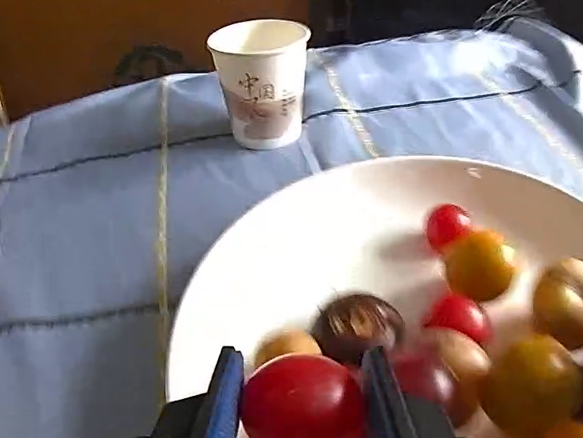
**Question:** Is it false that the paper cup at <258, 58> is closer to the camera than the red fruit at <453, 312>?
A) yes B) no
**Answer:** A

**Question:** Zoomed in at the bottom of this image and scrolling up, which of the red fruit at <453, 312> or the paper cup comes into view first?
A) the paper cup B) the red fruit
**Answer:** B

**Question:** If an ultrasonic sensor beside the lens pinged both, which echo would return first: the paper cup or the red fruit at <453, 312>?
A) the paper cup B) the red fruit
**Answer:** B

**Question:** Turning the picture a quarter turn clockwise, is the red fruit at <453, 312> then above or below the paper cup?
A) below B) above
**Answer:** A

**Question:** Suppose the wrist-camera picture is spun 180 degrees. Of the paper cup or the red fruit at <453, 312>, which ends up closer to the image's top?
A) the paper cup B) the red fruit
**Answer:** B

